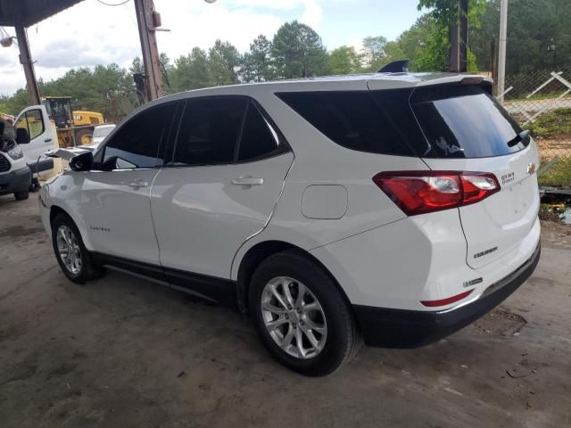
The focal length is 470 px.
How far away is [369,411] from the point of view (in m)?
2.51

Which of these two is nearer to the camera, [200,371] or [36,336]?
[200,371]

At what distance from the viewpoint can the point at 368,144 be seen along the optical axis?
2375 millimetres

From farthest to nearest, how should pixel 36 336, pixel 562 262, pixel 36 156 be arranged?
pixel 36 156 > pixel 562 262 > pixel 36 336

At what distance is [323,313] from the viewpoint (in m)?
2.56

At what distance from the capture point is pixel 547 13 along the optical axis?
48844 millimetres

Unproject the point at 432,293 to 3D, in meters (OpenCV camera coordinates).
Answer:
(0.69, 0.38, 2.21)

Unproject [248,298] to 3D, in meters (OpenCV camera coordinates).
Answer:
(-0.24, 0.54, 2.99)

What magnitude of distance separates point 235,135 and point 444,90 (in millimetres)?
1273

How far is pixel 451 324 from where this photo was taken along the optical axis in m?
2.27

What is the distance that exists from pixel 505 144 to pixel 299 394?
6.04 ft

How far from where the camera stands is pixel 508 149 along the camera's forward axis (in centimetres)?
260

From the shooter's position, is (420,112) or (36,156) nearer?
(420,112)

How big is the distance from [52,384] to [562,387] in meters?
3.05

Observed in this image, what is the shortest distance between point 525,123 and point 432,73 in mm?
13118

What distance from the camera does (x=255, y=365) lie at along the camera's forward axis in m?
3.03

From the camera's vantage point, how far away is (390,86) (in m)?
2.39

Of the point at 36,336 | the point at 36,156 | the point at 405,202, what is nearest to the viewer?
the point at 405,202

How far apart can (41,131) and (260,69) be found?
4544 centimetres

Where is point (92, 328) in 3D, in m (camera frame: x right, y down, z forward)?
(-1.54, 0.92, 3.73)

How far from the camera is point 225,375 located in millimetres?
2938

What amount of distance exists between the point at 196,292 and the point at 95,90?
79.5 metres

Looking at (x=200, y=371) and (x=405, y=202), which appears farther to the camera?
(x=200, y=371)
